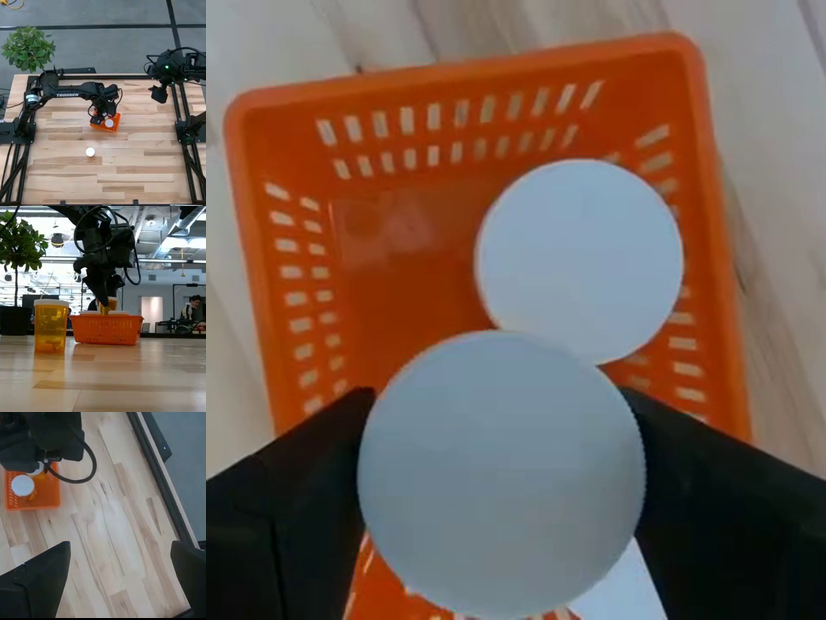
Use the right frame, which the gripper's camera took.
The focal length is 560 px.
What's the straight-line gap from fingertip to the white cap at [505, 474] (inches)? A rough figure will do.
1 in

